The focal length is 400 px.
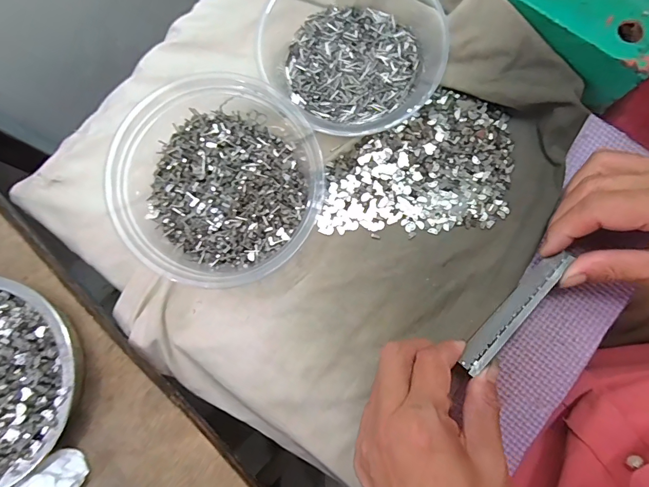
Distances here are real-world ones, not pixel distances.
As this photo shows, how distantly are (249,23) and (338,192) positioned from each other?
15.8 cm

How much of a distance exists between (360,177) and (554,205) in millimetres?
133

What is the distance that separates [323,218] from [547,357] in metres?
0.178

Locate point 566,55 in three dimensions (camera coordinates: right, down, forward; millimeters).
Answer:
(159, -123, 260)

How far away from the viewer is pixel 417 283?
27.3 centimetres

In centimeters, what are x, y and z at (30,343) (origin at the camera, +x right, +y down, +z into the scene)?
(-17.6, 6.0, 23.6)

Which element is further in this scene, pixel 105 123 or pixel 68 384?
pixel 105 123

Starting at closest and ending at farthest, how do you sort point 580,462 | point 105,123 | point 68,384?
point 68,384 → point 580,462 → point 105,123

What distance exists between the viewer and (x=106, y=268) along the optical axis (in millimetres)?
298

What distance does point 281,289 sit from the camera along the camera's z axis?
27.8 cm

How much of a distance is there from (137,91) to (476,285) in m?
0.293

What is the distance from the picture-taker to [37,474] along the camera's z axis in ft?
0.737

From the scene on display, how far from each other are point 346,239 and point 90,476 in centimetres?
21.7

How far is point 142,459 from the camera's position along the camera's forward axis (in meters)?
0.242

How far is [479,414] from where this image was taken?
21.5 centimetres

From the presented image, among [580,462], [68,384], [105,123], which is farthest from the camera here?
[105,123]

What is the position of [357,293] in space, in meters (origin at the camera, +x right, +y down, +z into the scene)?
(0.023, 0.035, 0.273)

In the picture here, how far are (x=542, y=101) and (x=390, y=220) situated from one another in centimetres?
12.4

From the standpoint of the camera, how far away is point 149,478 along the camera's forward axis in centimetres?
23.9

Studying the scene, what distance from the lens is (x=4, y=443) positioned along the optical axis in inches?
8.66

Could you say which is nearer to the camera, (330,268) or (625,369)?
(330,268)

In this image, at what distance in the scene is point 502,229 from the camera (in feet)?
0.896

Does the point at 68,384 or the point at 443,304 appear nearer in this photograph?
the point at 68,384
